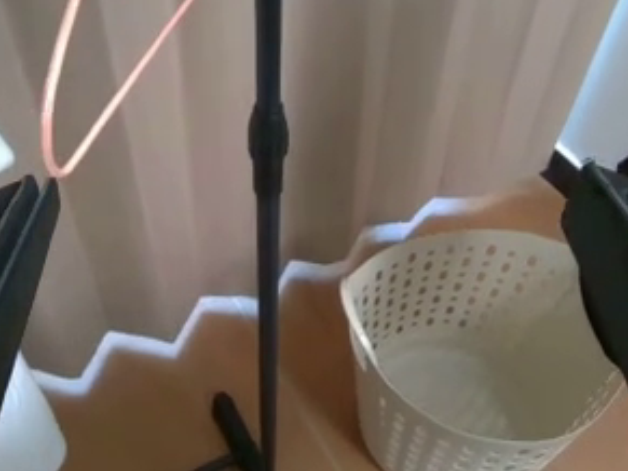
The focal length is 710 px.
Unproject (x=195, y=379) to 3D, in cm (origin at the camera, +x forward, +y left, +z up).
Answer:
(137.8, 23.5, -28.0)

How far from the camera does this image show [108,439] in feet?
4.207

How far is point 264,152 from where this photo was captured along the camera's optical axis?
1.961 feet

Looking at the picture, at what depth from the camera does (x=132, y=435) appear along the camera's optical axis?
1292 millimetres

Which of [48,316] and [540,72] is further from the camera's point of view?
[540,72]

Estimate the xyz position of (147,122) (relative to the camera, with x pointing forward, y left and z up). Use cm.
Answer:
(105.0, 25.2, 17.1)

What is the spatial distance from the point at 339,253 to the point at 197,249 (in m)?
0.353

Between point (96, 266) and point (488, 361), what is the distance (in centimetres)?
75.9

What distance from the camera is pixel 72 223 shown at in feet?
3.701

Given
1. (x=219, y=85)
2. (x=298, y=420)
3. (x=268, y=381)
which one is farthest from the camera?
(x=298, y=420)

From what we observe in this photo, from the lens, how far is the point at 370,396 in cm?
108.3

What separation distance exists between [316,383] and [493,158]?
0.645 m

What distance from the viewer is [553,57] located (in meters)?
1.450

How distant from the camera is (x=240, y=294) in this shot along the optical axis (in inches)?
58.11

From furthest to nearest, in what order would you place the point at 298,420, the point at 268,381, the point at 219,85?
the point at 298,420 > the point at 219,85 > the point at 268,381

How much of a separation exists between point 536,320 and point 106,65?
0.848 meters

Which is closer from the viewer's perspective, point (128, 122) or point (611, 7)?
point (128, 122)

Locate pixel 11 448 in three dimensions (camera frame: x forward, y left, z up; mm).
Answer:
(763, 336, -236)

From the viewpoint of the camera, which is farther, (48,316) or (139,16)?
(48,316)

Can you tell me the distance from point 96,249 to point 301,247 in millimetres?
452

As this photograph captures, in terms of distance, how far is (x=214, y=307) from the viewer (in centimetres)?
148.8

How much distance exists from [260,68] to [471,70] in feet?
2.933

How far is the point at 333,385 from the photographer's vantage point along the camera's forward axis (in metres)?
1.386
